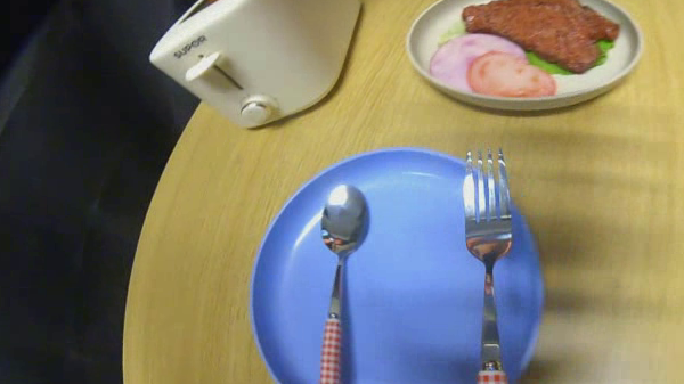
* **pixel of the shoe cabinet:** Can't see any shoe cabinet.
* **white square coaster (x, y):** No white square coaster in view.
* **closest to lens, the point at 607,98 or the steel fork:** The steel fork.
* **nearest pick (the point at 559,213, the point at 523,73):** The point at 559,213.
